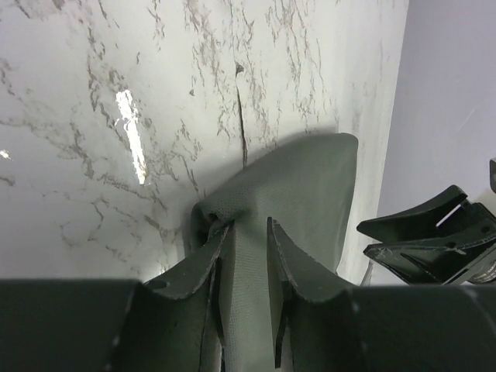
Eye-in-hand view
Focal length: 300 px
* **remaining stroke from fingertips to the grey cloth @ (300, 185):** 57 millimeters
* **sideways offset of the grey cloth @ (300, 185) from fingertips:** right 35 millimeters
